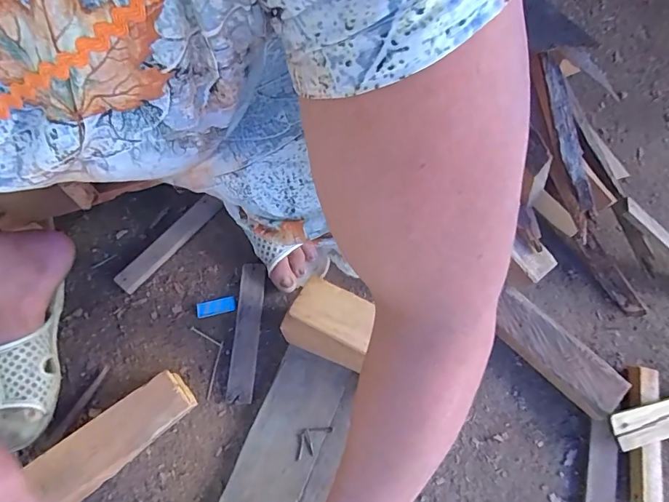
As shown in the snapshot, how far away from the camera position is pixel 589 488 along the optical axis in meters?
0.47

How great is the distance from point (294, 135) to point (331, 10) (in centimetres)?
12.1

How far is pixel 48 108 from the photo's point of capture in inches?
7.05

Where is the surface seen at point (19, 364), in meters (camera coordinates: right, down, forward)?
(-0.341, 0.123, 0.465)

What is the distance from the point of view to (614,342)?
542mm

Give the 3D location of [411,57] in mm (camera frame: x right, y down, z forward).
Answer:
(24, -60, 133)

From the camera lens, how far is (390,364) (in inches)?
9.15

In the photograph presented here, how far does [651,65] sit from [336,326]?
0.74 meters

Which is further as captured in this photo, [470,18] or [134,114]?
[134,114]

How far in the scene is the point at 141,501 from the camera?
468mm

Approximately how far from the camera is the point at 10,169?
0.21 metres

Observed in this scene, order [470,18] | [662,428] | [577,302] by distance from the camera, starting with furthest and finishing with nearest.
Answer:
1. [577,302]
2. [662,428]
3. [470,18]

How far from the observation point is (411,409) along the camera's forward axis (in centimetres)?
22.9

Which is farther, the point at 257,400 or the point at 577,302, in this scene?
the point at 577,302

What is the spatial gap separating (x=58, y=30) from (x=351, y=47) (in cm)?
10.9

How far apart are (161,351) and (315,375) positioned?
0.20 meters

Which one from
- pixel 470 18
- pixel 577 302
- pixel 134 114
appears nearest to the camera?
pixel 470 18

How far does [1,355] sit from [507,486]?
57.1 centimetres

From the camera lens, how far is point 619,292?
55.5 centimetres

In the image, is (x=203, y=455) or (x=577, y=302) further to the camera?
(x=577, y=302)

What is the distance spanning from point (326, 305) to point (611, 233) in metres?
0.42

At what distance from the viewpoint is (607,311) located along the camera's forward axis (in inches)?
21.84

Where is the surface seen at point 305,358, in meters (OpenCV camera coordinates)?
(-0.035, 0.128, 0.511)
